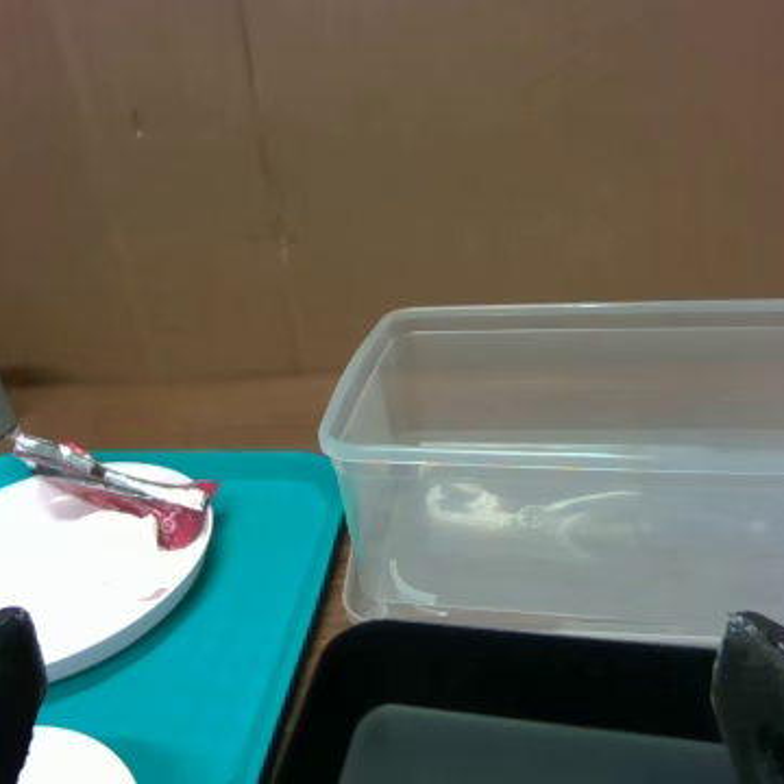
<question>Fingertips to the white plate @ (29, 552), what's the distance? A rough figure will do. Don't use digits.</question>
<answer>forty centimetres</answer>
